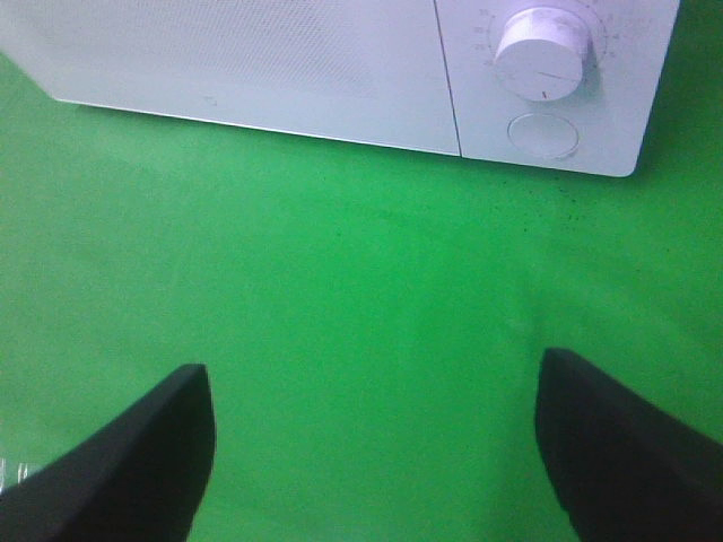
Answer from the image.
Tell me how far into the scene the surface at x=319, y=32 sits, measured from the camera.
~10.8 in.
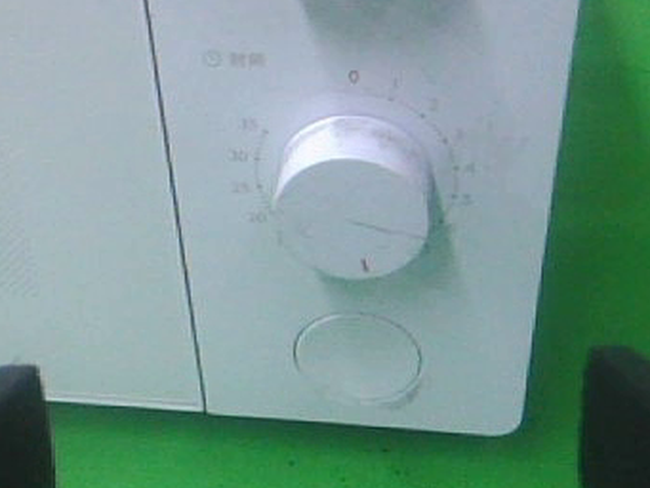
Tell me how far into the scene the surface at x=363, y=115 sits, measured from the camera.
~8.5 in.
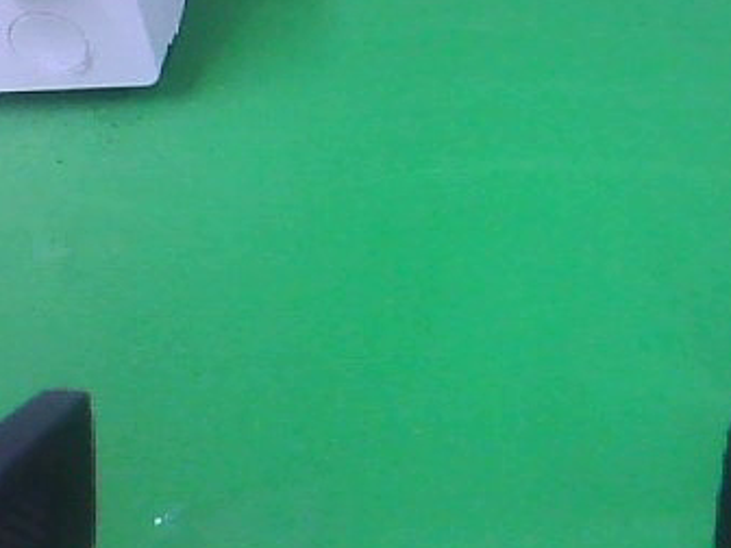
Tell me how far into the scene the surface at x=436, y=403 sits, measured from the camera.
~16.6 in.
